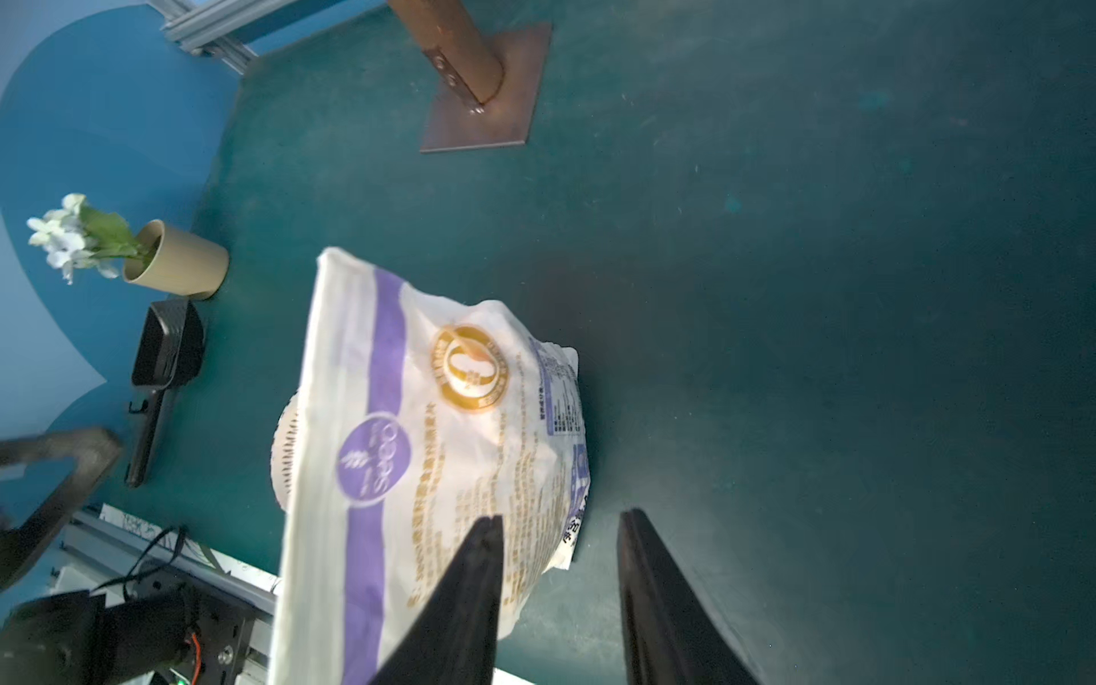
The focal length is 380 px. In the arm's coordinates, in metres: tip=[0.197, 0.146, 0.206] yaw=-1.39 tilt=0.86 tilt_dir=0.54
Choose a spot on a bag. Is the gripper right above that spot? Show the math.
Bag: at (443, 436)
Where the gripper would land: (657, 496)
Gap right in the picture ≈ -0.064 m
Gap up in the picture ≈ 0.029 m
Picture right, in the arm's axes = (cos(yaw), sin(yaw)) = (cos(-1.39), sin(-1.39)) = (0.180, -0.984)
Picture up, in the arm's axes = (-sin(yaw), cos(yaw)) = (0.984, 0.180)
Move = gap right · picture right + gap up · picture up = -0.064 · (0.180, -0.984) + 0.029 · (0.984, 0.180) = (0.017, 0.068) m
Target = tip + move = (0.197, 0.146) + (0.017, 0.068) = (0.214, 0.214) m
Distance to move = √(0.017² + 0.068²) = 0.070 m
Lined up (within 0.02 m)? 0.070 ≥ 0.02, so no
